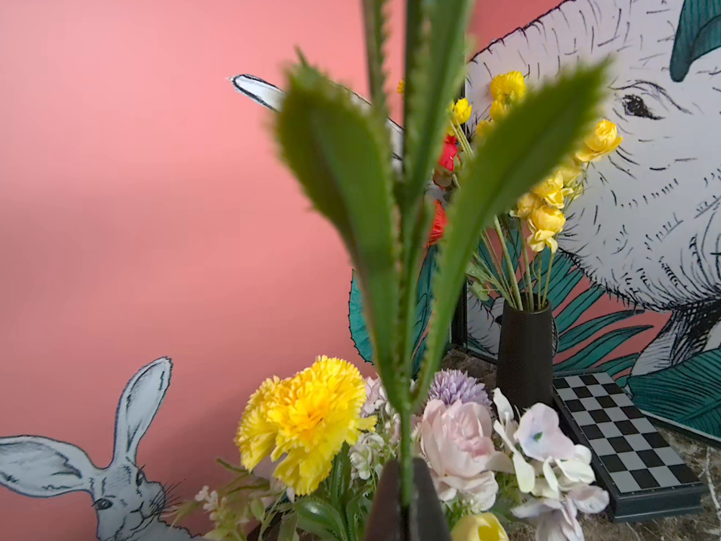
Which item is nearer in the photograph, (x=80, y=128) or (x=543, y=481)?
(x=543, y=481)

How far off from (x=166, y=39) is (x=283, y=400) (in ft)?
1.242

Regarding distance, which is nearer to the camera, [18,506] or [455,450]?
[455,450]

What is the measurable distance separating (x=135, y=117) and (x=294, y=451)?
357 mm

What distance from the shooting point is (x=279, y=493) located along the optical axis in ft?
0.766

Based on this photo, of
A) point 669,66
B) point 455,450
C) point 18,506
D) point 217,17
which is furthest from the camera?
point 669,66

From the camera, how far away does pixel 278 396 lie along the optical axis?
0.204 meters

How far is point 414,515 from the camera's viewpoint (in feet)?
0.237

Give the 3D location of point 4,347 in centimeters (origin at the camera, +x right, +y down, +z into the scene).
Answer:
(-30.0, 6.2, 35.3)

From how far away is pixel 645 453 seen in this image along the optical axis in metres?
0.488

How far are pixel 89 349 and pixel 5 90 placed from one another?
0.714 feet

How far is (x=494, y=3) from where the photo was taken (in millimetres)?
622

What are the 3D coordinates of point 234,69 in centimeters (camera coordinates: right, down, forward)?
(-14.4, -22.0, 45.0)

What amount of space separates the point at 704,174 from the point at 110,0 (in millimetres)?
744

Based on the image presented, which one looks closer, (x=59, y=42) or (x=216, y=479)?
(x=59, y=42)

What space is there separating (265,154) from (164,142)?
11.6 cm

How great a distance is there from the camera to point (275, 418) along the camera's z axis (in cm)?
19.0

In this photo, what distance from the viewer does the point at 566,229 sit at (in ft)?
2.130

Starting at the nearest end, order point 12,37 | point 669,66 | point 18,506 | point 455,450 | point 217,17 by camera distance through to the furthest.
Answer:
point 455,450 < point 12,37 < point 18,506 < point 217,17 < point 669,66

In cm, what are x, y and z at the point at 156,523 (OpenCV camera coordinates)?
(-23.6, 27.9, 46.6)

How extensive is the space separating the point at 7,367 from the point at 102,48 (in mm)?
276

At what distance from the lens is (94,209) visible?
1.251 feet

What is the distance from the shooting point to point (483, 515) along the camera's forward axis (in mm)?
189
